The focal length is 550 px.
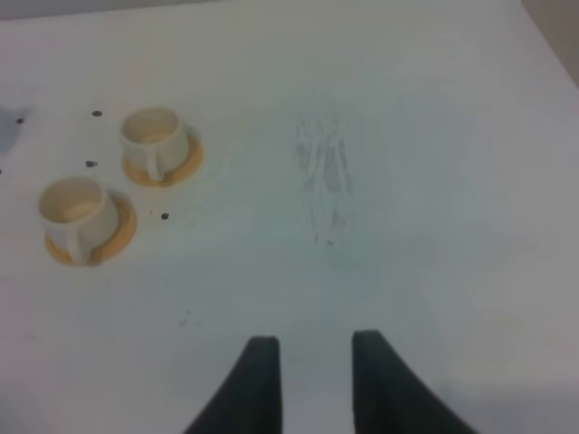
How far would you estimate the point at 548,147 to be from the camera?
0.450 m

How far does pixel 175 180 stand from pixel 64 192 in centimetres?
8.4

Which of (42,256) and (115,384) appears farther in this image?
(42,256)

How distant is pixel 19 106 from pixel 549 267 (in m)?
0.463

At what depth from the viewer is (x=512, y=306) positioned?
1.188 feet

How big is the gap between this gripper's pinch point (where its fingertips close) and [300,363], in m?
0.229

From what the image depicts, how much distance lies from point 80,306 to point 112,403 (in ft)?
0.961

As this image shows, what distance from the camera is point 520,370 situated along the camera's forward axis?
10.2cm

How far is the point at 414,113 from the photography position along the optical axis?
47.9cm

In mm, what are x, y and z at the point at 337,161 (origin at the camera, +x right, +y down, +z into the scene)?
(38, -46, 446)

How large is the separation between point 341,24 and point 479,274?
1.028ft

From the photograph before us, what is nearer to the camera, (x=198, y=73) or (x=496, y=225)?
(x=496, y=225)

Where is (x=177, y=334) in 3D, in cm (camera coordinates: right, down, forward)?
(-7.3, 7.5, 35.6)

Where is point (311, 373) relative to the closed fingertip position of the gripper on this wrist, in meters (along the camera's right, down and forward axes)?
(0.010, 0.065, 0.217)

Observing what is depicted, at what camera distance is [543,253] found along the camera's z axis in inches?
15.24

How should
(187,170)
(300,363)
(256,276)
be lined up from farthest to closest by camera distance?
(187,170) → (256,276) → (300,363)

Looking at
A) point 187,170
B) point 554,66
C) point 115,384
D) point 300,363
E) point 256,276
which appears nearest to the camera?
point 115,384

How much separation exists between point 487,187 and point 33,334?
1.110 ft

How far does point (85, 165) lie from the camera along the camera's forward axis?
0.455 m

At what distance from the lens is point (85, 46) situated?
1.849ft

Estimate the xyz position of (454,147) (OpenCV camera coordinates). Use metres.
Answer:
(0.133, -0.057, 0.452)

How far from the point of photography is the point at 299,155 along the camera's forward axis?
1.484ft

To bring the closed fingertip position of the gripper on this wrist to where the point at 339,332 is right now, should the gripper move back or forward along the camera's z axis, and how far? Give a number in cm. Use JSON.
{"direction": "forward", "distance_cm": 23.3}

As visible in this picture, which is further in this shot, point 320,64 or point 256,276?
point 320,64

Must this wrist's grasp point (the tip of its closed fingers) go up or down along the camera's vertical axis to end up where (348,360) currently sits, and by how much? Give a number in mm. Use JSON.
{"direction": "down", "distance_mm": 58}

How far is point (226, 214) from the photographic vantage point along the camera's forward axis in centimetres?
41.5

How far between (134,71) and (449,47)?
0.304 metres
